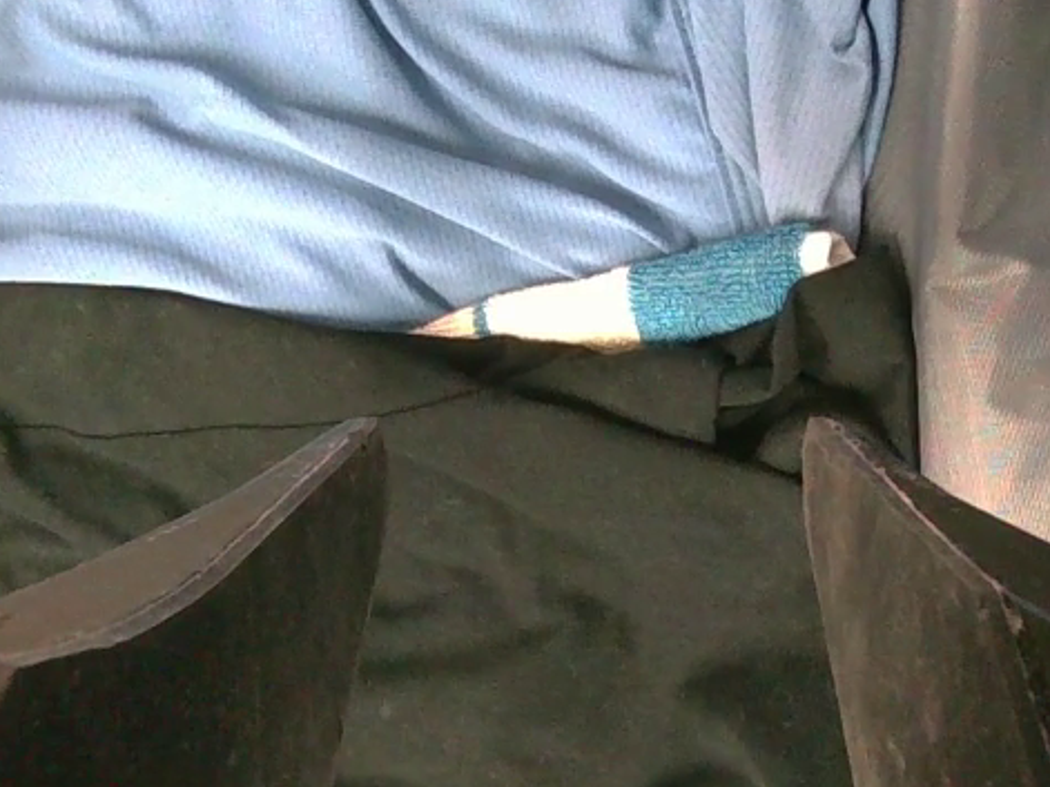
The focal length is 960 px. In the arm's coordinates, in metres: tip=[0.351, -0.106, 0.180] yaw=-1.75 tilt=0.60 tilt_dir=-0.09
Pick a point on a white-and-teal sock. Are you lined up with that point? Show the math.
White-and-teal sock: pixel (663, 295)
Spot straight below the gripper: (598, 290)
Offset right in the picture: about 0.017 m
Offset up in the picture: about 0.000 m
Picture right, in the arm's axes = (cos(yaw), sin(yaw)) = (cos(-1.75), sin(-1.75)) = (-0.178, -0.984)
Picture up, in the arm's axes = (-sin(yaw), cos(yaw)) = (0.984, -0.178)
Move = offset right * picture right + offset up * picture up = 0.017 * (-0.178, -0.984) + 0.000 * (0.984, -0.178) = (-0.003, -0.017) m
Target = tip + move = (0.351, -0.106) + (-0.003, -0.017) = (0.348, -0.123) m
Length of the move = sqrt((-0.003)^2 + (-0.017)^2) = 0.017 m
Lined up (within 0.02 m)? 0.017 < 0.02, so yes
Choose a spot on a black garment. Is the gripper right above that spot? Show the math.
Black garment: pixel (553, 600)
Spot straight below the gripper: (598, 290)
Offset right in the picture: about -0.013 m
Offset up in the picture: about -0.091 m
Picture right, in the arm's axes = (cos(yaw), sin(yaw)) = (cos(-1.75), sin(-1.75)) = (-0.178, -0.984)
Picture up, in the arm's axes = (-sin(yaw), cos(yaw)) = (0.984, -0.178)
Move = offset right * picture right + offset up * picture up = -0.013 * (-0.178, -0.984) + (-0.091) * (0.984, -0.178) = (-0.087, 0.029) m
Target = tip + move = (0.351, -0.106) + (-0.087, 0.029) = (0.264, -0.077) m
Length of the move = sqrt((-0.087)^2 + 0.029^2) = 0.092 m
Lined up (within 0.02 m)? 0.092 >= 0.02, so no
